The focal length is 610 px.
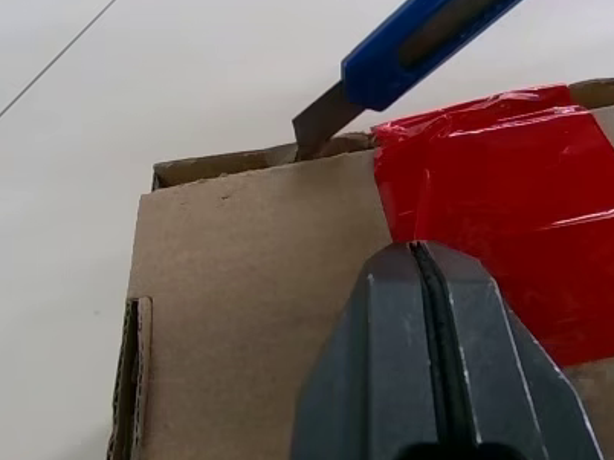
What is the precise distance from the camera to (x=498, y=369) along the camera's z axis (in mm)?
63

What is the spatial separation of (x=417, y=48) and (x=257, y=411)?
78mm

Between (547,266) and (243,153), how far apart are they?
76 millimetres

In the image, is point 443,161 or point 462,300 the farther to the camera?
point 443,161

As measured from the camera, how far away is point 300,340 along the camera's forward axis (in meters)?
0.10

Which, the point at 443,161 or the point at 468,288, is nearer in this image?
the point at 468,288

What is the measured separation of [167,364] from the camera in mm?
102

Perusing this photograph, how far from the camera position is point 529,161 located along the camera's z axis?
11.7cm

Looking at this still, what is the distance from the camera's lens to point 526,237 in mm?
104

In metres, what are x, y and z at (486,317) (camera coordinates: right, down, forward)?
(0.022, 0.010, 0.071)

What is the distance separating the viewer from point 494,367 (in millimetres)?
63

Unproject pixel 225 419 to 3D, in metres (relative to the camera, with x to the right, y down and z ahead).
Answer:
(-0.012, 0.028, 0.092)

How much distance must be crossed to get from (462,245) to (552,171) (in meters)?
0.03

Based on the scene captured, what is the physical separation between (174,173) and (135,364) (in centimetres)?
5.9

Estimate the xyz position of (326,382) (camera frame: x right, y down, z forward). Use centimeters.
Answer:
(0.2, 1.7, 6.6)

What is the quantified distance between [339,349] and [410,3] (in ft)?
0.27

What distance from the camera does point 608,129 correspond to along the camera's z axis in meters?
0.12

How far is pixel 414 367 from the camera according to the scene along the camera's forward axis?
0.203 ft

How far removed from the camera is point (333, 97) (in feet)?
0.44
